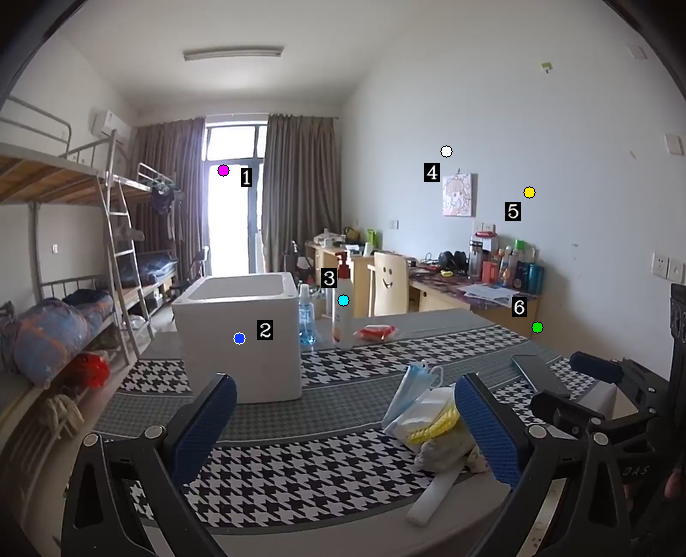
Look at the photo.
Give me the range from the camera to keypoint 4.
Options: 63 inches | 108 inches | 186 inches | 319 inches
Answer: 63 inches
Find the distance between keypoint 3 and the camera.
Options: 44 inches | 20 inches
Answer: 20 inches
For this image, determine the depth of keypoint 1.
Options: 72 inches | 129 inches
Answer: 129 inches
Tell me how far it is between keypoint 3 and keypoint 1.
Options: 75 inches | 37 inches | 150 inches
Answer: 150 inches
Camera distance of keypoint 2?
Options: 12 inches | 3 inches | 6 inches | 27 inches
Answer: 12 inches
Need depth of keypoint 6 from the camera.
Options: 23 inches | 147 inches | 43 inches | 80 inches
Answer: 43 inches
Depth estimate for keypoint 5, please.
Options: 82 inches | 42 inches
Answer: 42 inches
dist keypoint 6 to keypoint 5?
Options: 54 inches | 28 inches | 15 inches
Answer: 28 inches
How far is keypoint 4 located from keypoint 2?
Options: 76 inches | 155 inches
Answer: 76 inches
